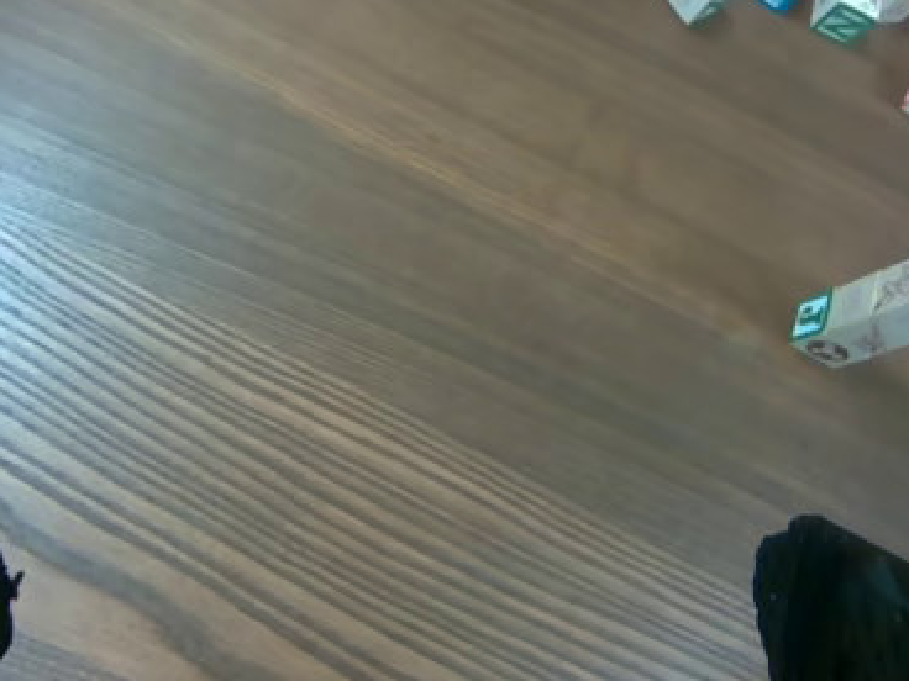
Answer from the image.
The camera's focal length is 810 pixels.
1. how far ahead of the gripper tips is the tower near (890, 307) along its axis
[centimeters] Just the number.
26.9
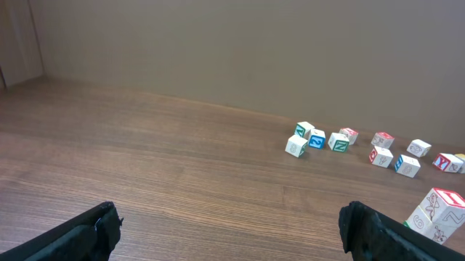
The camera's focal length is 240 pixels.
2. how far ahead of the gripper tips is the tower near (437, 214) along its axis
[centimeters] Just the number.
12.8
